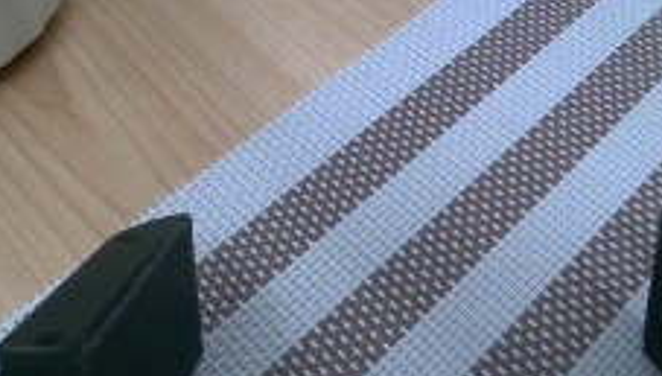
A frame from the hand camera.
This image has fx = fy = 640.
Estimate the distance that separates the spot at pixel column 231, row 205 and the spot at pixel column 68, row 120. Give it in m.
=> Close to 0.040m.
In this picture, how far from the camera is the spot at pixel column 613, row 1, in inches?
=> The camera is 5.5in from the spot at pixel column 613, row 1.
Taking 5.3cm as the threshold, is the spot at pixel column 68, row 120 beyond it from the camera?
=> yes
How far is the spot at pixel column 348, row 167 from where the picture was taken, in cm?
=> Its depth is about 12.1cm.
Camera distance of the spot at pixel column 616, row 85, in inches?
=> That's 5.0in.
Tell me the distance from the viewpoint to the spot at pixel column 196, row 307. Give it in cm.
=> Looks like 9.8cm.
